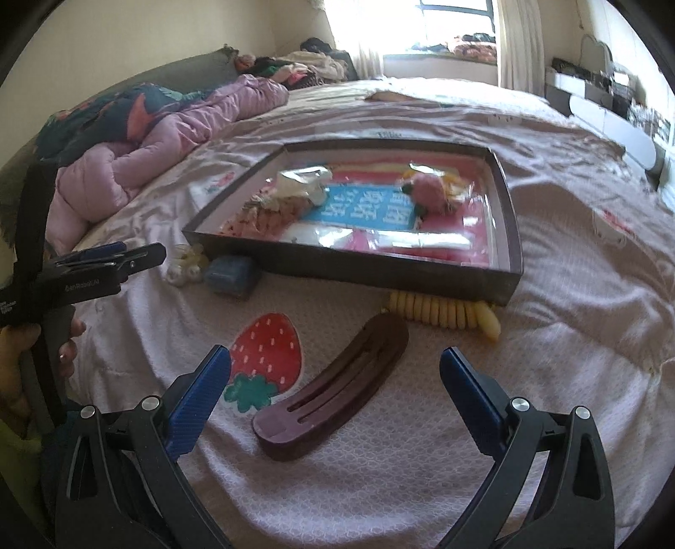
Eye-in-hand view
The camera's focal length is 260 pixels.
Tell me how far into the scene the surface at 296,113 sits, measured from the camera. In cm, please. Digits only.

62.9

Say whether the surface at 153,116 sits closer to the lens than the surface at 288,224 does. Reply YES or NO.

NO

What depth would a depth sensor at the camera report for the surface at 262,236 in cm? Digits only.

23.0

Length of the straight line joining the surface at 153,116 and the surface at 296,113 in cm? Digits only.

50.8

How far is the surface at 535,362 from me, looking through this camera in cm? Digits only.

11.6

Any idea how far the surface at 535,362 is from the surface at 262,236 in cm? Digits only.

23.7

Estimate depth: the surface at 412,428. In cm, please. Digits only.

11.3

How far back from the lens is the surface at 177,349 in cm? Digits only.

17.0

